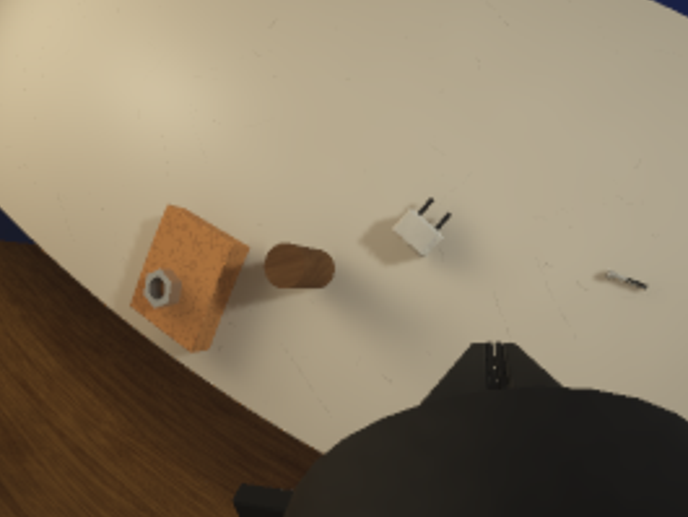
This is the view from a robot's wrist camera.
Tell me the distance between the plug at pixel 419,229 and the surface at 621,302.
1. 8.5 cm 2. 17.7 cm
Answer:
2. 17.7 cm
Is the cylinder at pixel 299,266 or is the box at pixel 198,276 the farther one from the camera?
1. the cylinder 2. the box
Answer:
2. the box
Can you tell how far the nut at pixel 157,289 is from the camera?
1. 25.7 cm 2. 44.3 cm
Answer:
2. 44.3 cm
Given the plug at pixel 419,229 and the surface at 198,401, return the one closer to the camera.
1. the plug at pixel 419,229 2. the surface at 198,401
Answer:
1. the plug at pixel 419,229
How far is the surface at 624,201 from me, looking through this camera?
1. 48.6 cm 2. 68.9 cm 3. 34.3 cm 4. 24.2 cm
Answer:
3. 34.3 cm
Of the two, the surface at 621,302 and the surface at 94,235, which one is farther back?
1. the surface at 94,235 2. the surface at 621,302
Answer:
1. the surface at 94,235
